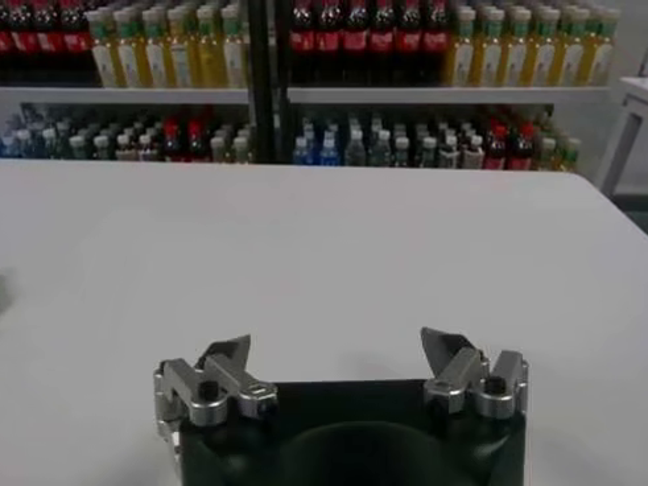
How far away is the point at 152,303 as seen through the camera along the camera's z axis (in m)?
0.336

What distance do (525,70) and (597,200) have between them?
0.851 m

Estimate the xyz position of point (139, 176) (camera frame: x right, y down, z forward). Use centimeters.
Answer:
(-22.8, -8.2, 54.0)

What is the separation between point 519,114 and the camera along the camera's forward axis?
137.3 centimetres

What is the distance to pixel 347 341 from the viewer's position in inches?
11.81

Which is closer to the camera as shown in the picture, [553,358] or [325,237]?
[553,358]

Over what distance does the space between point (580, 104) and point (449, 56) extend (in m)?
0.482

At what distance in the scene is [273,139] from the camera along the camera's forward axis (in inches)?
47.24

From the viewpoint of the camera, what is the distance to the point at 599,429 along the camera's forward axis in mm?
239

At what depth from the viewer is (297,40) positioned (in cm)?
116.1

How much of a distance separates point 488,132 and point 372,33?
444 millimetres

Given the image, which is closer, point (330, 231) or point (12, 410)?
point (12, 410)

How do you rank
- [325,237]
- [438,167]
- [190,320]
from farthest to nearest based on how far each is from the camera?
[438,167] → [325,237] → [190,320]

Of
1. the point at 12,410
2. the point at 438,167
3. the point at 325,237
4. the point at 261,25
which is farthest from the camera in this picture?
the point at 438,167

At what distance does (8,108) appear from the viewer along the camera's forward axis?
4.962 feet

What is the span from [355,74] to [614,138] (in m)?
0.678

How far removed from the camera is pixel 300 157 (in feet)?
4.253

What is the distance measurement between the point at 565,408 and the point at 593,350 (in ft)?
0.203

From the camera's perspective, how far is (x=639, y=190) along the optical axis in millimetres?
2049

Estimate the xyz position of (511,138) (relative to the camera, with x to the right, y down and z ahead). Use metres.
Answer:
(0.552, -0.308, 1.284)

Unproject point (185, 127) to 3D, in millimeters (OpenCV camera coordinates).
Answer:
(-432, -359, 1369)

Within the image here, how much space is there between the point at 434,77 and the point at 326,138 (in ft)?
1.150

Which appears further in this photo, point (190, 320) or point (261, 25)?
point (261, 25)
